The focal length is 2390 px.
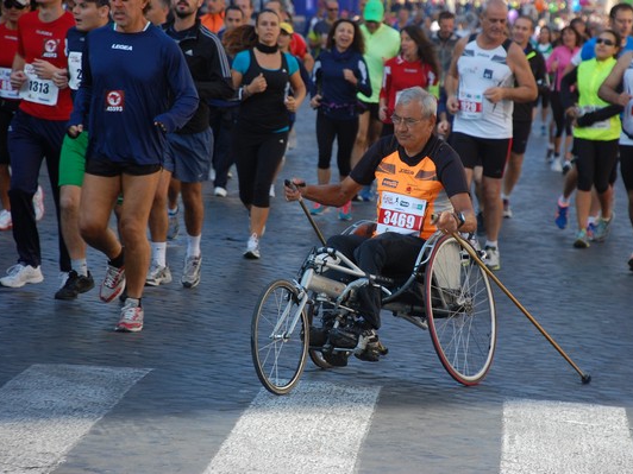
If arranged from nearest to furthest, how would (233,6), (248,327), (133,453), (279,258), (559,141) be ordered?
(133,453), (248,327), (279,258), (233,6), (559,141)

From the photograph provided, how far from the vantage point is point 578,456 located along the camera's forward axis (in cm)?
983

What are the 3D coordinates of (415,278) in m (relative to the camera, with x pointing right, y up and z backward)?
(0.49, -0.20, -11.68)

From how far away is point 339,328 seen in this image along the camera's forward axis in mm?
11599

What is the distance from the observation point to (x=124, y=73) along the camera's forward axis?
13182 mm

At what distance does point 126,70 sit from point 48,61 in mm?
2239

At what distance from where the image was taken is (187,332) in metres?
13.5

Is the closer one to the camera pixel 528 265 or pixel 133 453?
pixel 133 453

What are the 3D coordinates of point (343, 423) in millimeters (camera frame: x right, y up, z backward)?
(116, -808, -10329)

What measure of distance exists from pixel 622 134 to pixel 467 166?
1734 mm

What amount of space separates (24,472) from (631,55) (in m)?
11.4

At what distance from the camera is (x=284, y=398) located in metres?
11.0

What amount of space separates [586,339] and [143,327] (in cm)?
266

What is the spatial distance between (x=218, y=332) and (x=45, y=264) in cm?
344

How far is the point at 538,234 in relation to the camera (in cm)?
2180

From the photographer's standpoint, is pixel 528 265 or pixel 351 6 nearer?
pixel 528 265

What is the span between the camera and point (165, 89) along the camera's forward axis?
44.2 ft

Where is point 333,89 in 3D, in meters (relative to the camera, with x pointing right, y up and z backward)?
(0.17, 1.42, -23.03)

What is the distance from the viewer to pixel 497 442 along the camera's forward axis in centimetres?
1011

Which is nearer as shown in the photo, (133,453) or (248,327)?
(133,453)

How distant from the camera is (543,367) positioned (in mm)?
12777

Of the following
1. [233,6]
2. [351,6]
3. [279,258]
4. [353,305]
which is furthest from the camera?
[351,6]

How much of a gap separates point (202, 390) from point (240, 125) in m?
7.53
